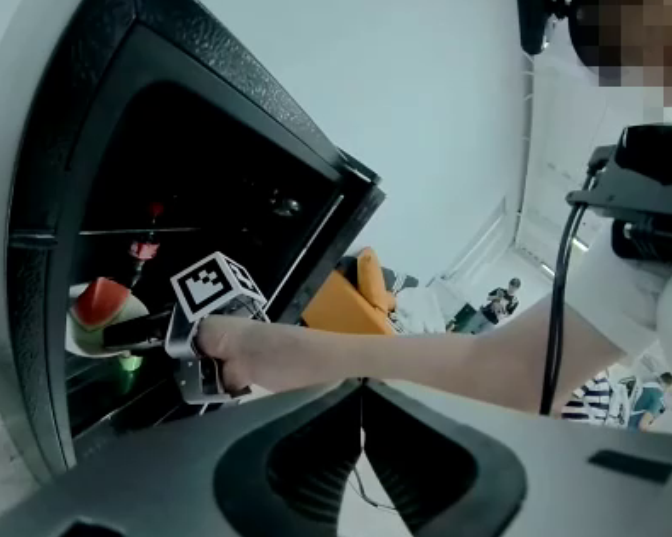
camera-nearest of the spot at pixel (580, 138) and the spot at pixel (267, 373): the spot at pixel (267, 373)
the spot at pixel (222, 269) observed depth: 0.28m
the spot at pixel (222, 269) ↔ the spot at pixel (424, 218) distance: 2.00m
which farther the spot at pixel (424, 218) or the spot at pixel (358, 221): the spot at pixel (424, 218)
